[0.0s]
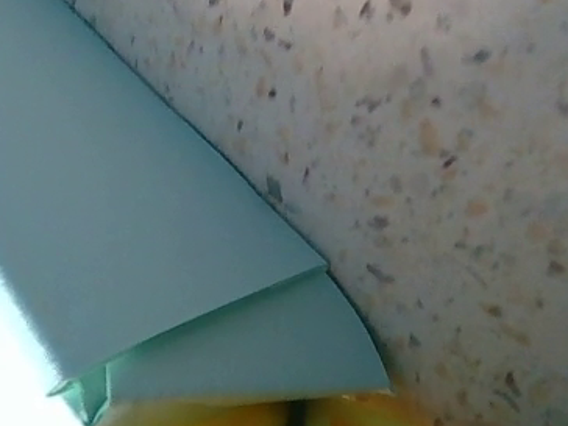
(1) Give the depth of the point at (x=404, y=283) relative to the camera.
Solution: 8.0 centimetres.
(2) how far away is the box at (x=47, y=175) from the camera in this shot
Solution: It's roughly 8.2 centimetres from the lens.
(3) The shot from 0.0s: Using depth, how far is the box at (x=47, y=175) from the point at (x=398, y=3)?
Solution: I get 5.0 centimetres.
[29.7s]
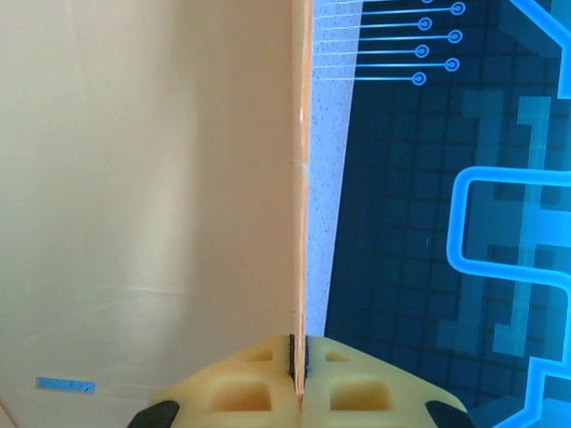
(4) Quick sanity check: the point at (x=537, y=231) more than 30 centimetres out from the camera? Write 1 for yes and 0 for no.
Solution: 1
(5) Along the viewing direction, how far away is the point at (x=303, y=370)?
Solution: I'd estimate 7.2 centimetres.
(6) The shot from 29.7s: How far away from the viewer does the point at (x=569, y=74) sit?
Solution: I'd say 44.8 centimetres.
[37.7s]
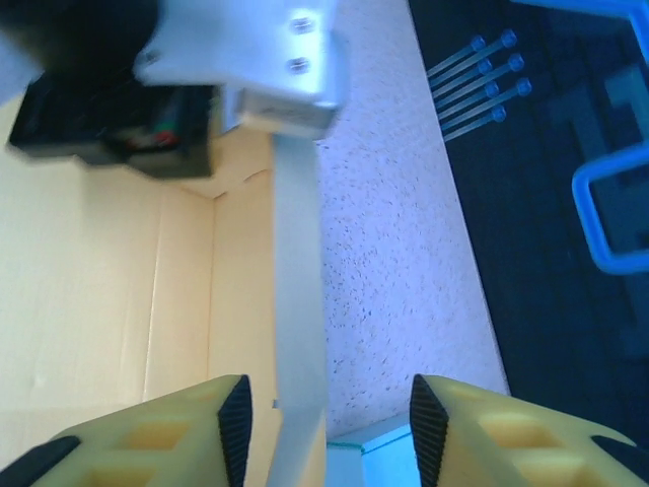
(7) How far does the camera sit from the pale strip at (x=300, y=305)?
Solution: Depth: 19.5 centimetres.
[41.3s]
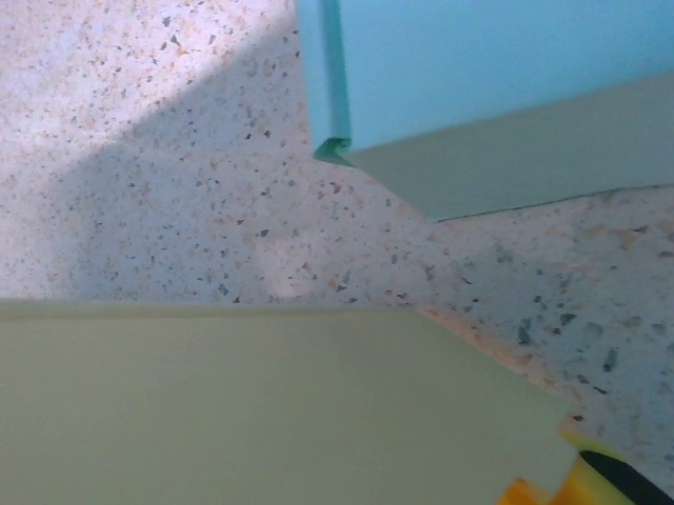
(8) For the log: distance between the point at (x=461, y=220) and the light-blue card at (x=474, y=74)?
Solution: Around 4.8 centimetres.
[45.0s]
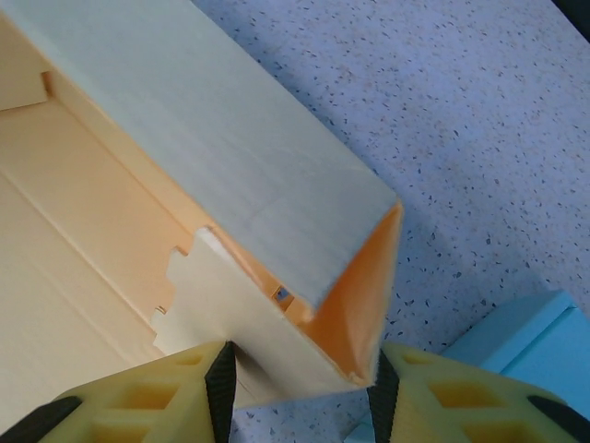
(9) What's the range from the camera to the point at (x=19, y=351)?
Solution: Looks like 13.3 centimetres.
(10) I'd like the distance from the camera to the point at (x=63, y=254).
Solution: Roughly 14.7 centimetres.
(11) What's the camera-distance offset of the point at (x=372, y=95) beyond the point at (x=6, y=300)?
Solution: Depth difference is 8.4 centimetres.
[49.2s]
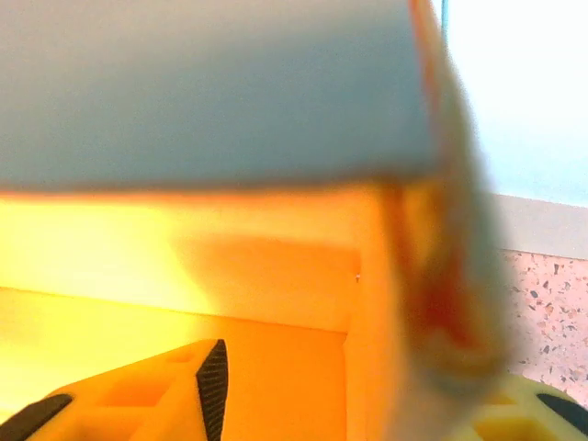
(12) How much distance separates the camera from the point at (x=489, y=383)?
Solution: About 6.8 centimetres.
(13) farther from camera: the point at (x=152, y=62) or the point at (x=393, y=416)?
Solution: The point at (x=152, y=62) is further.
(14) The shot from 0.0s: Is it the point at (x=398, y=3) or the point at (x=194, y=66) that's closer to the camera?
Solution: The point at (x=398, y=3).
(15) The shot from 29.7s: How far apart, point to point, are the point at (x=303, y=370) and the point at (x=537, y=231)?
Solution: The distance is about 48.1 centimetres.
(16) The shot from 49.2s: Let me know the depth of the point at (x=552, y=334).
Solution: I'd say 14.7 centimetres.
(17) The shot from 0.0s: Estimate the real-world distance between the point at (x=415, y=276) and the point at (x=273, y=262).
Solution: It comes to 1.9 centimetres.
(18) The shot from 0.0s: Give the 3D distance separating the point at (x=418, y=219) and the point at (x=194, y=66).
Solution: Just about 4.6 centimetres.
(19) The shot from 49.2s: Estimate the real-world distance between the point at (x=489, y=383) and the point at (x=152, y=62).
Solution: Looks like 17.6 centimetres.
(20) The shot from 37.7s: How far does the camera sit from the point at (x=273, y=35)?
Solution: It's about 15.1 centimetres away.
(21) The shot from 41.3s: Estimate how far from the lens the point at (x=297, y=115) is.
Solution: That's 12.3 centimetres.
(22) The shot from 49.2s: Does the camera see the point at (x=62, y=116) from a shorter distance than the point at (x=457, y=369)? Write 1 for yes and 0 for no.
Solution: 0
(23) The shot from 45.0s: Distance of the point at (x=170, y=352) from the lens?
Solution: About 14.0 centimetres.
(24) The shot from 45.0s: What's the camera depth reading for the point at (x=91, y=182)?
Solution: 15.8 centimetres, roughly.
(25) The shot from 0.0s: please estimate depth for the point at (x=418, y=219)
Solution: 7.5 centimetres from the camera.
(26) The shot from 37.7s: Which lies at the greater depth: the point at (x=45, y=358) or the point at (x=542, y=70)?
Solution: The point at (x=542, y=70), it's more distant.
